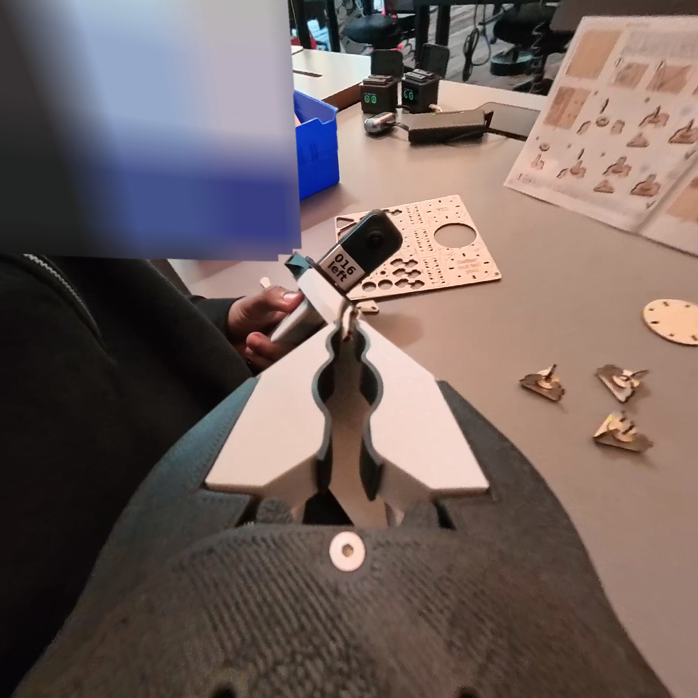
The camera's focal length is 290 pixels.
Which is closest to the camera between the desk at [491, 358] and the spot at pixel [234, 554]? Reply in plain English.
The spot at pixel [234, 554], I think.
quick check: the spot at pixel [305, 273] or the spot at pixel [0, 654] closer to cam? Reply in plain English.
Going with the spot at pixel [0, 654].
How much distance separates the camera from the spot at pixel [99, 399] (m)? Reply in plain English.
Roughly 0.158 m from the viewpoint.
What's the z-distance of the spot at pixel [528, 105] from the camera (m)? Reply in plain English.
That's 0.563 m.
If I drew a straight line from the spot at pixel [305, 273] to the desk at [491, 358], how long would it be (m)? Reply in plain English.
Roughly 0.195 m.
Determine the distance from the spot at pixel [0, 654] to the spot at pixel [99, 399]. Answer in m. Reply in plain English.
Around 0.099 m.
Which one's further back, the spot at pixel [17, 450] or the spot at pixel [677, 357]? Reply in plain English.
The spot at pixel [677, 357].
